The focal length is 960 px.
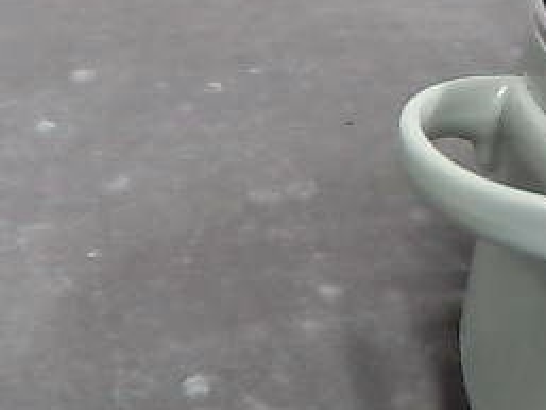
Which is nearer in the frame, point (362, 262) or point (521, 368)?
point (521, 368)

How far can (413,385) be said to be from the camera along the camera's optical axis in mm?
328

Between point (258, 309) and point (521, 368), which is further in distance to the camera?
point (258, 309)

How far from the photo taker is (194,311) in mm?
363

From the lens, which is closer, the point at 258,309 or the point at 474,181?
the point at 474,181

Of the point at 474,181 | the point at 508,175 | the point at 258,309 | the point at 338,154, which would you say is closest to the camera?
the point at 474,181

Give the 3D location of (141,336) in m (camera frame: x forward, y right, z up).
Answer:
(0.348, -0.048, -0.048)

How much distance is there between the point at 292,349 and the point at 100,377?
2.71 inches

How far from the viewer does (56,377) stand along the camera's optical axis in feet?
1.073

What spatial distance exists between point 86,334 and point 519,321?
0.563ft

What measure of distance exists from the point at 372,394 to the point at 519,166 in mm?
124

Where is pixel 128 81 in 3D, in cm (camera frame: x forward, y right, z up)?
(56.2, -8.4, 7.2)

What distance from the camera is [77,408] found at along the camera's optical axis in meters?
0.313

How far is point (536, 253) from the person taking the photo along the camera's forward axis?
0.189 meters

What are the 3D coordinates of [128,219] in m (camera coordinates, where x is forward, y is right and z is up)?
(0.423, -0.064, -0.006)

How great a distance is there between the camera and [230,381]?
327 mm

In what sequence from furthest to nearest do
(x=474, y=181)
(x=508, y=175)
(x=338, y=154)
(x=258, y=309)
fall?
(x=338, y=154), (x=258, y=309), (x=508, y=175), (x=474, y=181)

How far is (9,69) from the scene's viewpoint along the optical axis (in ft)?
1.898

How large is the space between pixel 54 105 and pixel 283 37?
166 millimetres

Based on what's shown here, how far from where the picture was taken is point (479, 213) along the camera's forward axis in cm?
19.3

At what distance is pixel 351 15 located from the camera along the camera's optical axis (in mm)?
656

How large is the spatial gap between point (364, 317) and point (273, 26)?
1.060 feet

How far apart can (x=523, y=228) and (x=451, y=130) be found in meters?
0.054
